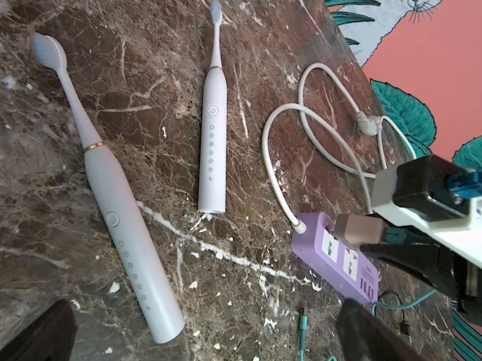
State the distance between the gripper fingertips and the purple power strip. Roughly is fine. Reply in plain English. Distance from the claw tips to the purple power strip is estimated at 27 centimetres.
